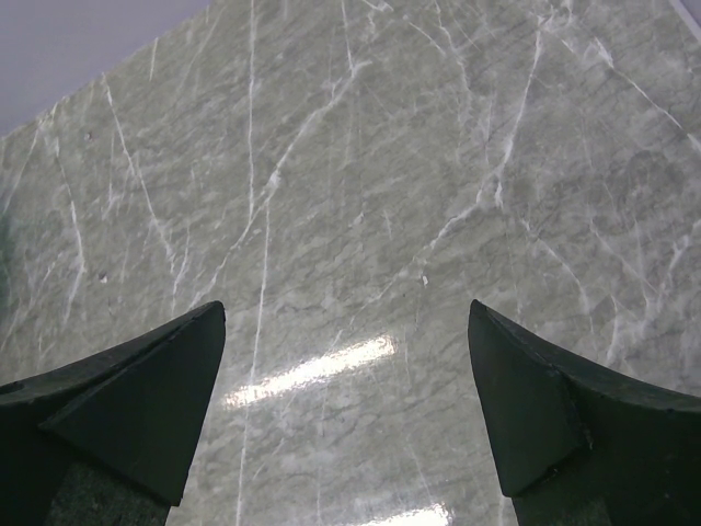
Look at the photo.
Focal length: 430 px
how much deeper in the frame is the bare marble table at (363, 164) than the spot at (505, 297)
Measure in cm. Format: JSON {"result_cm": 6.9}
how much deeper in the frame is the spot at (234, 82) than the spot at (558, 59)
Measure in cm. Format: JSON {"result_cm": 12.0}
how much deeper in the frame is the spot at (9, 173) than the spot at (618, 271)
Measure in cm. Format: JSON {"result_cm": 27.8}
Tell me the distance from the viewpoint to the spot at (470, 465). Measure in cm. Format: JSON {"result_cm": 31.5}
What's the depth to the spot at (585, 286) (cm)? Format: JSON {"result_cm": 31.5}
